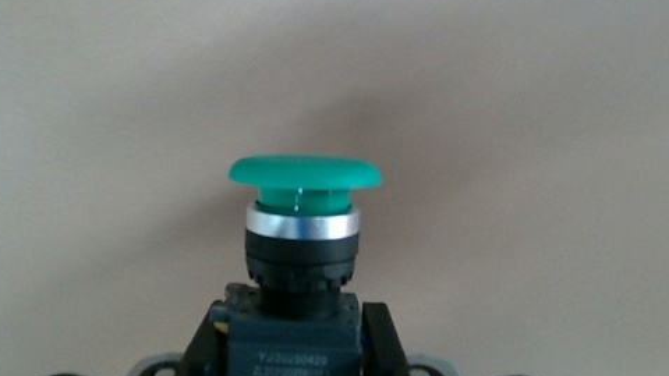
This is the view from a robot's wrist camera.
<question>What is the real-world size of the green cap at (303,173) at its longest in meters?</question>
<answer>The actual length of the green cap at (303,173) is close to 0.034 m.</answer>
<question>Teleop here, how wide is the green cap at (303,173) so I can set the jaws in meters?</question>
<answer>The true width of the green cap at (303,173) is 0.015 m.</answer>
